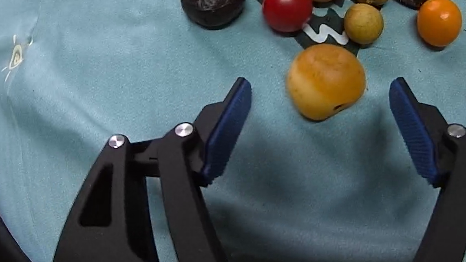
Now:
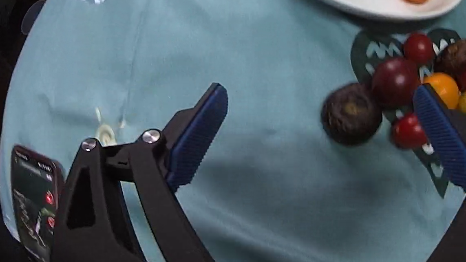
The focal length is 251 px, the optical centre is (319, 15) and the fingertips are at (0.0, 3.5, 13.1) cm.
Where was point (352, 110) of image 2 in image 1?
out of view
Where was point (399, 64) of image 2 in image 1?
out of view
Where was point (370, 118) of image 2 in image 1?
out of view
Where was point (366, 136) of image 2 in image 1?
[230, 15]
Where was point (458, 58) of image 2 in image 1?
out of view
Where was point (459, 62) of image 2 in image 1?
out of view
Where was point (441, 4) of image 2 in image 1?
out of view
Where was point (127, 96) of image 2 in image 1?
[37, 18]
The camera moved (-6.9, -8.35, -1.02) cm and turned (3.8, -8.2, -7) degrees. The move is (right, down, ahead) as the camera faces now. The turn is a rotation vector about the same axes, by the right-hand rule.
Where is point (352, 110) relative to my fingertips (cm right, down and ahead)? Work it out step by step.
In image 1: out of view, so can't triangulate
Depth by eye ~ 16.5 cm
Right of the camera ~ 2.3 cm
Down from the camera ~ 6.6 cm
From the fingertips = (right, down, depth) - fingertips = (2.3, 6.6, 16.5) - (0.0, 3.5, 13.1) = (2.3, 3.1, 3.4) cm
Between the fingers? no
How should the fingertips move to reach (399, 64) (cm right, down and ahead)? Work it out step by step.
In image 1: out of view, so can't triangulate
Depth by eye ~ 18.0 cm
Right of the camera ~ 6.0 cm
Down from the camera ~ 3.7 cm
From the fingertips = (right, down, depth) - fingertips = (6.0, 3.7, 18.0) - (0.0, 3.5, 13.1) = (6.0, 0.2, 4.9) cm
Between the fingers? no
